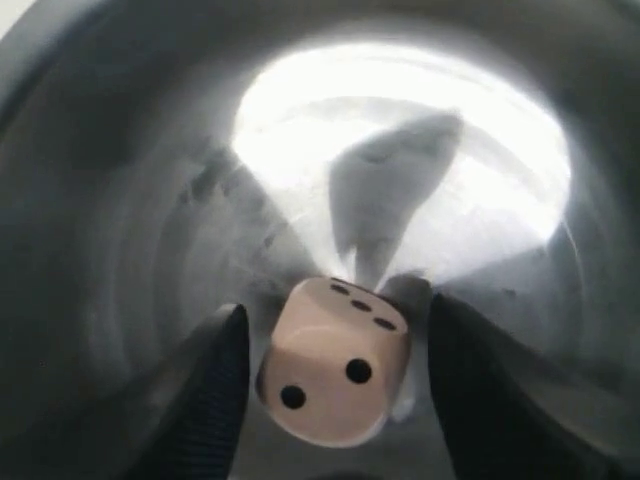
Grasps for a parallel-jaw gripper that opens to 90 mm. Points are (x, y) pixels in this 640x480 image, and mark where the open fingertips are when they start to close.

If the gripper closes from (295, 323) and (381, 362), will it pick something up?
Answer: No

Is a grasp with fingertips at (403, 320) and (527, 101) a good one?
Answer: No

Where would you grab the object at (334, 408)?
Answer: [[244, 299], [435, 387]]

